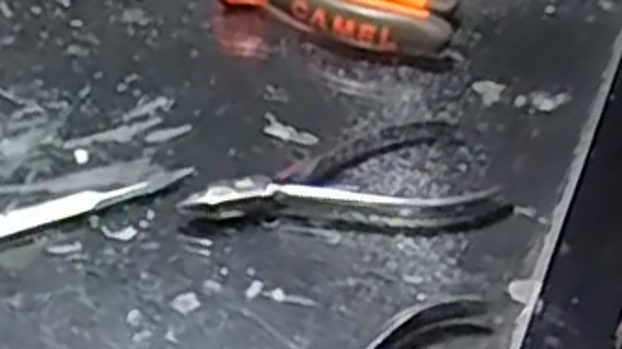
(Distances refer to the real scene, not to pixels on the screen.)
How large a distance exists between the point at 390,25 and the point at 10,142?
0.164 metres

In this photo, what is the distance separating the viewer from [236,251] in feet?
1.262

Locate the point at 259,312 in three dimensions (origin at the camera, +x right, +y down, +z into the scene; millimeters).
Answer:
(-17, 46, 367)

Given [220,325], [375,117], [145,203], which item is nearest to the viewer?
[220,325]

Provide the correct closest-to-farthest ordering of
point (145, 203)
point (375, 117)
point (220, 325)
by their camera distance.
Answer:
1. point (220, 325)
2. point (145, 203)
3. point (375, 117)

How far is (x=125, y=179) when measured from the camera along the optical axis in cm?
40.5

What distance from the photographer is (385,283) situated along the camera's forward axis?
382 mm

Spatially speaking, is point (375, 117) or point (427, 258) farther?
point (375, 117)

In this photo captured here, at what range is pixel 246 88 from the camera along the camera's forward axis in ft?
1.497

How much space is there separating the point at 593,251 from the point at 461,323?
0.068m

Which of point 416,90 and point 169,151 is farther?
point 416,90

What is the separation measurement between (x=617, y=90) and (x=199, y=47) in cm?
17.9

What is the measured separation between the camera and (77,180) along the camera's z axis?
0.400 metres

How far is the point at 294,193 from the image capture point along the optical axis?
0.396 meters

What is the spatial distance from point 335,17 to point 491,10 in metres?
0.083

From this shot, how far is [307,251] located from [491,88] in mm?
126

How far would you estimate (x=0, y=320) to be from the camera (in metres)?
0.353

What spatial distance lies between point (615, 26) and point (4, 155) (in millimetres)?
282

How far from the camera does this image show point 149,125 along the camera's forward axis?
43.4 cm

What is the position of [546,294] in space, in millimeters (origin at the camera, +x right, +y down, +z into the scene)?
(81, 41, 387)

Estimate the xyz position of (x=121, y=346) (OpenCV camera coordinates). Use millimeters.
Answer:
(-61, 55, 351)

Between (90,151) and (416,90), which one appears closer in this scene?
(90,151)

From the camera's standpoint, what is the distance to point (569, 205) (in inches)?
16.64
